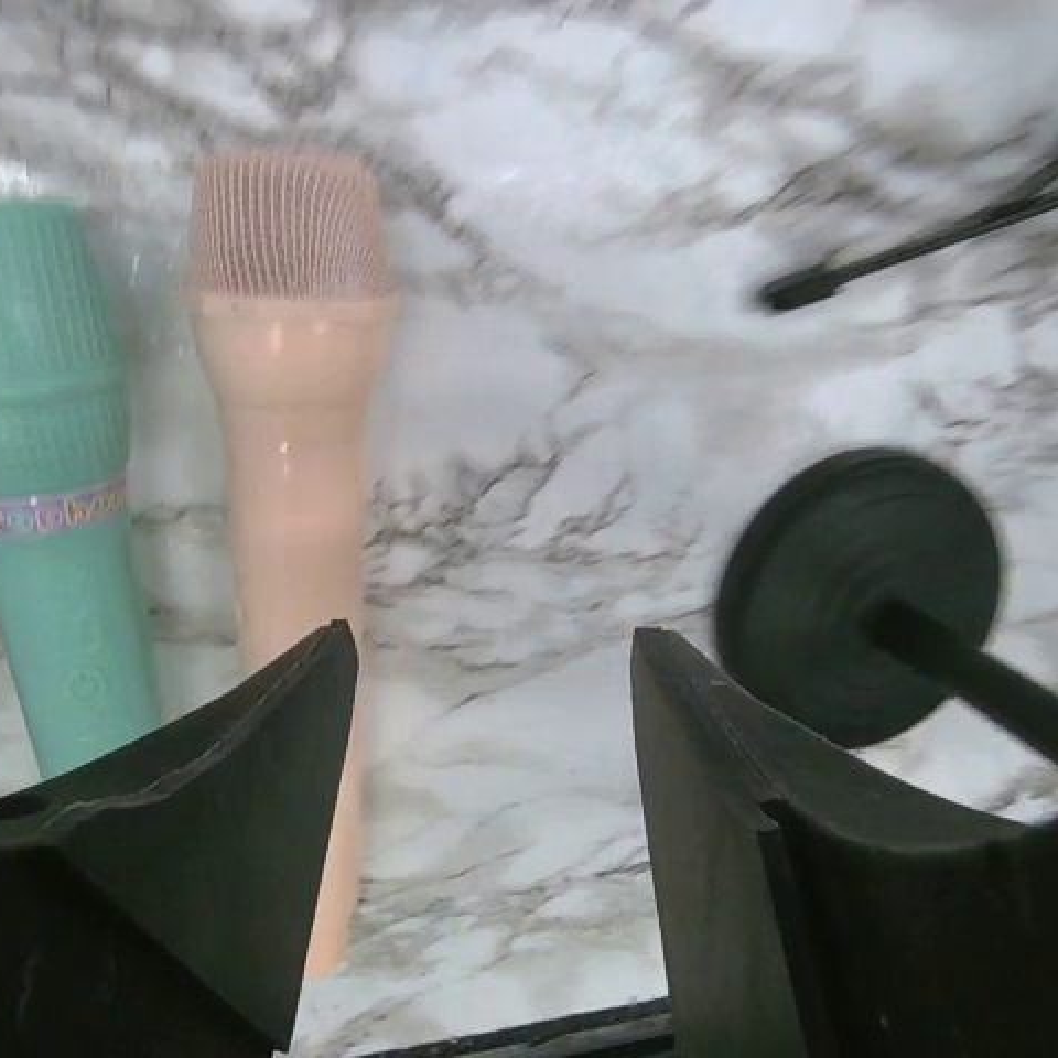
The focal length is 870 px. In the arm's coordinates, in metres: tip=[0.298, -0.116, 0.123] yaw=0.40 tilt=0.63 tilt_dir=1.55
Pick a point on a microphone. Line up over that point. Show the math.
Microphone: at (14, 375)
Where the gripper would land: (405, 494)
Offset right in the image ~ -0.085 m
Offset up in the image ~ 0.043 m
Image right, in the arm's axes = (cos(yaw), sin(yaw)) = (cos(0.40), sin(0.40)) = (0.921, 0.389)
Image up, in the arm's axes = (-sin(yaw), cos(yaw)) = (-0.389, 0.921)
Move = offset right * image right + offset up * image up = -0.085 * (0.921, 0.389) + 0.043 * (-0.389, 0.921) = (-0.095, 0.007) m
New position = tip + move = (0.298, -0.116) + (-0.095, 0.007) = (0.203, -0.109) m
Distance to move = sqrt((-0.095)**2 + 0.007**2) = 0.095 m
Lined up to begin with (within 0.02 m)? 0.095 >= 0.02, so no
